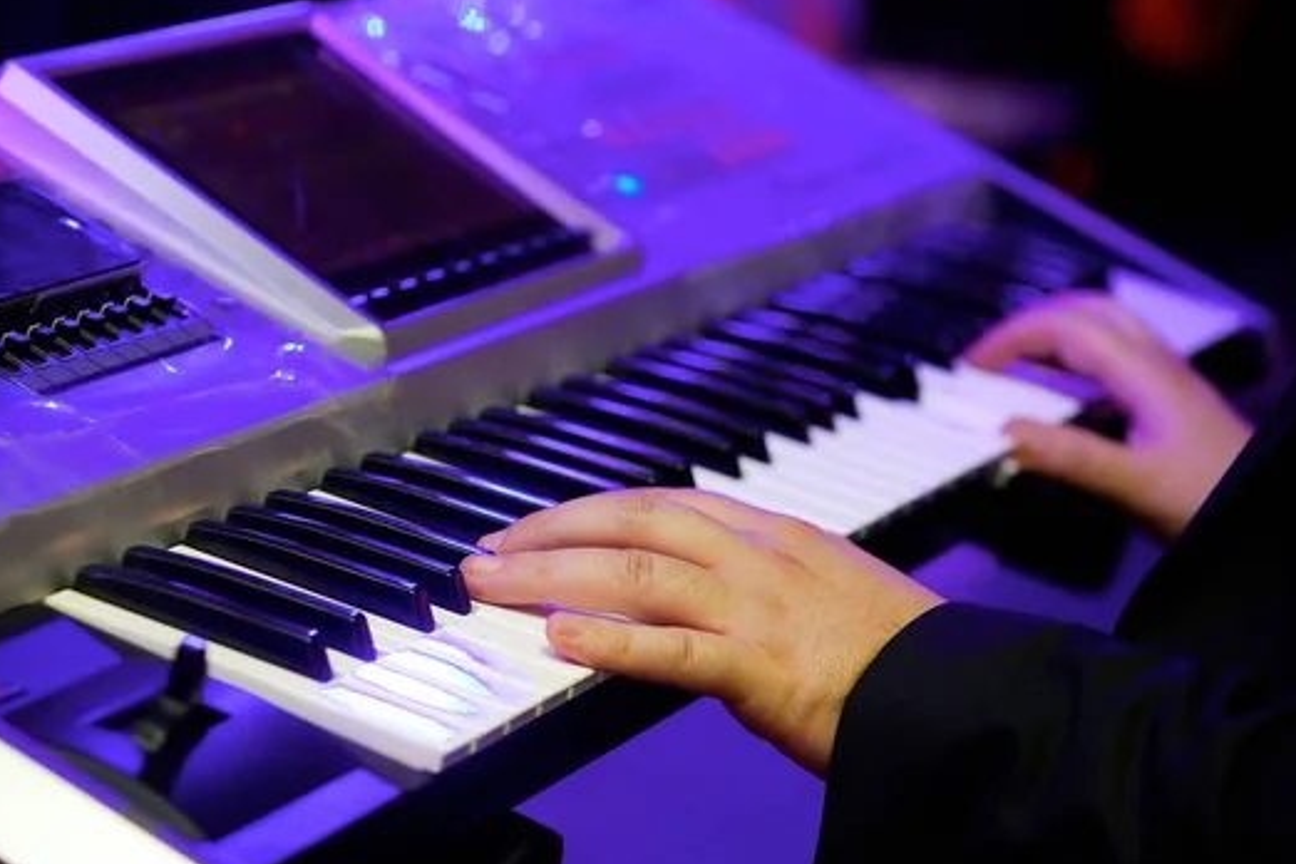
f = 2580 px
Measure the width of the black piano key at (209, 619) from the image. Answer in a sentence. I'd estimate 13 mm.
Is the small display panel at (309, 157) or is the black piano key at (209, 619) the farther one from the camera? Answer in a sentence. The small display panel is further away.
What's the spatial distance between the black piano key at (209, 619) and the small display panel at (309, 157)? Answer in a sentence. They're about 279 mm apart.
